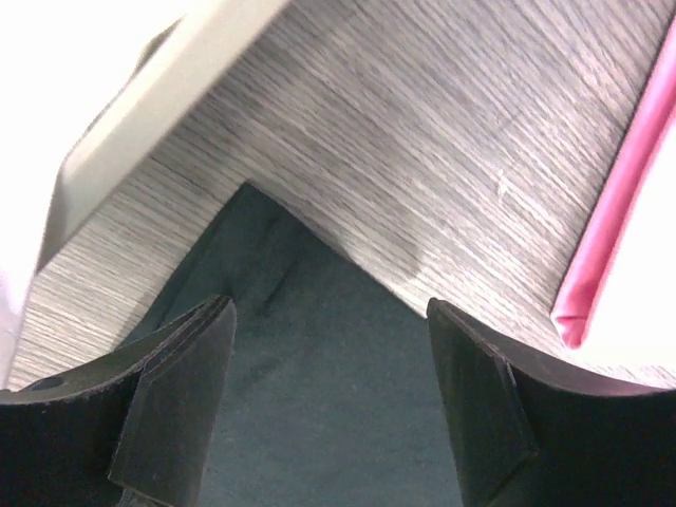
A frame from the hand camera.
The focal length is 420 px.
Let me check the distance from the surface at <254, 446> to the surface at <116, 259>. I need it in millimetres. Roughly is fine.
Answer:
112 millimetres
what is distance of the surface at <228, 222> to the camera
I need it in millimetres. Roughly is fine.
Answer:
144 millimetres
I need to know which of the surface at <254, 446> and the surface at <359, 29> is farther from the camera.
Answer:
the surface at <254, 446>
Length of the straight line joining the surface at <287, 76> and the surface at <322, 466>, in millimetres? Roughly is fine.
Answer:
185 millimetres
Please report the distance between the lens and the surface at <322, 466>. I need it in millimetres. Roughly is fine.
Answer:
212 millimetres
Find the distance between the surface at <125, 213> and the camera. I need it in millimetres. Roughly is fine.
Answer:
138 millimetres
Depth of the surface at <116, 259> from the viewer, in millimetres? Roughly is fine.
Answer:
146 millimetres
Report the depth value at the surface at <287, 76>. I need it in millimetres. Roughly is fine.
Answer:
124 millimetres
